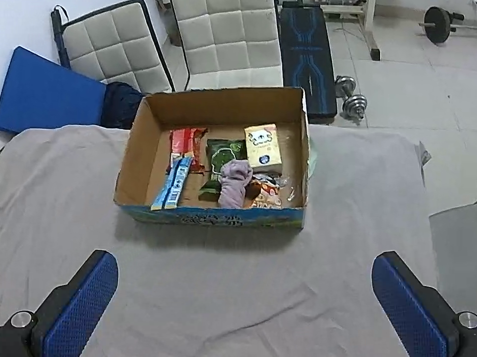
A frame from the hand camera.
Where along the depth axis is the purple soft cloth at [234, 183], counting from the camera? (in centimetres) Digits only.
53.9
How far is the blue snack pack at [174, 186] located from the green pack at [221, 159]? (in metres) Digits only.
0.120
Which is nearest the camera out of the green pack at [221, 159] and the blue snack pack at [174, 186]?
blue snack pack
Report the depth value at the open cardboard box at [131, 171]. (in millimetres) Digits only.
572
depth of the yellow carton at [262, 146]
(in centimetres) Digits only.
58.8
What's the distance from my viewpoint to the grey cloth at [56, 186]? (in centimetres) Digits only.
66.7
